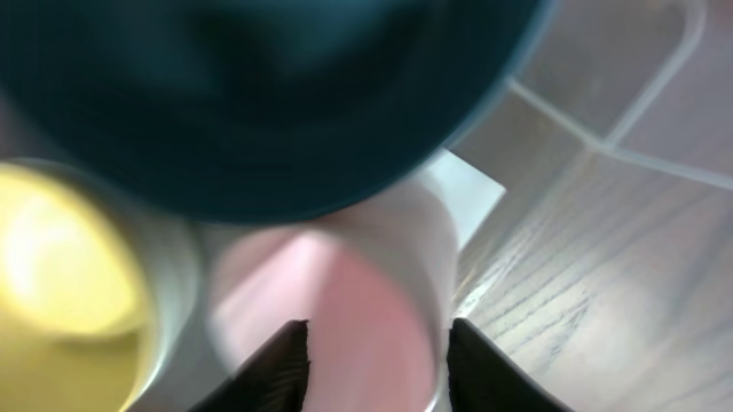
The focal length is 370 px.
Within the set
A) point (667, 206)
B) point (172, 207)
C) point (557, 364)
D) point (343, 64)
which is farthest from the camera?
point (557, 364)

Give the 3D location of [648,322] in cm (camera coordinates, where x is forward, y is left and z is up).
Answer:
(19.4, -14.7, -6.1)

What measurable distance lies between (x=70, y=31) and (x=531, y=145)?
0.196 m

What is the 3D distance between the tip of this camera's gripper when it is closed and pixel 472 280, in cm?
11.7

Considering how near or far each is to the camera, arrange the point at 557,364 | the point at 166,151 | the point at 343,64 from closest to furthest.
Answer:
the point at 166,151, the point at 343,64, the point at 557,364

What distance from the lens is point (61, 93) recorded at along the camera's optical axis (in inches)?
4.60

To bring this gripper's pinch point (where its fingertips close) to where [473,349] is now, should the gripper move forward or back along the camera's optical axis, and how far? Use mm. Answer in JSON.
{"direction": "back", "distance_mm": 25}

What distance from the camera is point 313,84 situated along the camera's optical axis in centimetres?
15.7

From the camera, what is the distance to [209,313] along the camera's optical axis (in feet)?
0.703

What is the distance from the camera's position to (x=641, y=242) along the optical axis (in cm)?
18.7

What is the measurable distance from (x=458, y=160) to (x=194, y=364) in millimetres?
196

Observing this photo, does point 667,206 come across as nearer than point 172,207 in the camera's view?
No

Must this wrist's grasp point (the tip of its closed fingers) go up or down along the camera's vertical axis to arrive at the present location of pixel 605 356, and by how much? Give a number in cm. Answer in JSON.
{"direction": "down", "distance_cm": 4.7}

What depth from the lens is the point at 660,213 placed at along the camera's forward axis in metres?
0.183

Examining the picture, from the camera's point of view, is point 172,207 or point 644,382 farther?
point 644,382

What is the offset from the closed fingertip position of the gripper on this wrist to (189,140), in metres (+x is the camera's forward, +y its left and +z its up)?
(0.037, 0.063, 0.058)

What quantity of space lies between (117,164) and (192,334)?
0.146 m

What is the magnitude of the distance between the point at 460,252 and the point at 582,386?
0.339ft

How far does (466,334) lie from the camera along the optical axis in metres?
0.074

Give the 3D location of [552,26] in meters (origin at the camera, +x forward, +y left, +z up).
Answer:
(0.172, -0.085, 0.084)

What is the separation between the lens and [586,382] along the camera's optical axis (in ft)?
0.666

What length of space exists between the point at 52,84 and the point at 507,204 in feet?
0.622

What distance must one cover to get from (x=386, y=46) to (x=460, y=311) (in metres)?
0.140

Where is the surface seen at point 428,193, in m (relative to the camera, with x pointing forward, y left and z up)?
(0.188, -0.030, 0.007)

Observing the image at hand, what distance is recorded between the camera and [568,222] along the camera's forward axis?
7.42 inches

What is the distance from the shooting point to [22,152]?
0.204 metres

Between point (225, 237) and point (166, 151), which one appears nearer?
point (166, 151)
